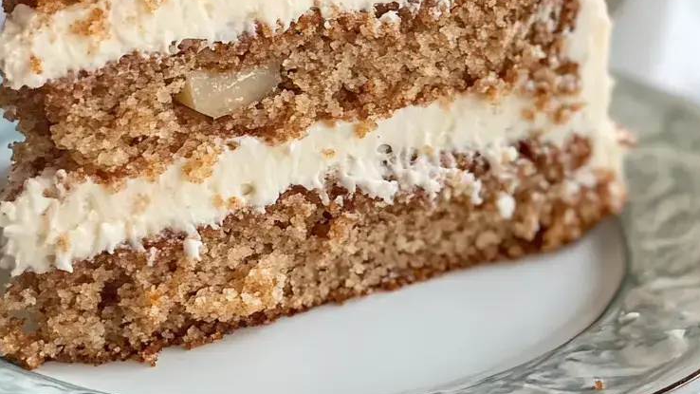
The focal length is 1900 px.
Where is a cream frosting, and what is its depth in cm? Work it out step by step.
Pixel: (277, 169)
Opposite edges: (5, 233), (602, 121)
Span in the image = √((602 − 5)² + (233 − 121)²) = 607 px
Real span ≈ 11.0 cm
Distance = focal length × real span ÷ span in the image = 1900 × 11.0 ÷ 607 = 34.4 cm
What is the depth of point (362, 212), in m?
0.356
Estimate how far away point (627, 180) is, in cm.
38.2
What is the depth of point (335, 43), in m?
0.342
